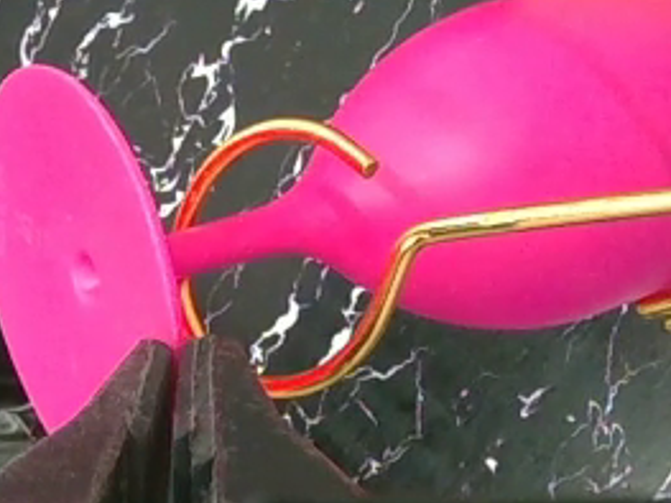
The spot at pixel (669, 483) vs the spot at pixel (116, 264), which is nearer the lens?
=> spot at pixel (116, 264)
If you measured from the camera, would the spot at pixel (103, 14) or the spot at pixel (526, 491) be closer?
=> spot at pixel (526, 491)
Tell me the distance between the camera and the spot at pixel (230, 379). In m, please. Number only.
=> 0.118
How distant is the spot at pixel (103, 14) from the spot at pixel (118, 302)? In m, please. Number only.
=> 0.497
I want to know how far the spot at pixel (116, 264) is from the spot at pixel (526, 491). In m, please. Number only.
=> 0.343
How far from the camera would you say the spot at pixel (118, 302) is? In m, please. Number only.
=> 0.160
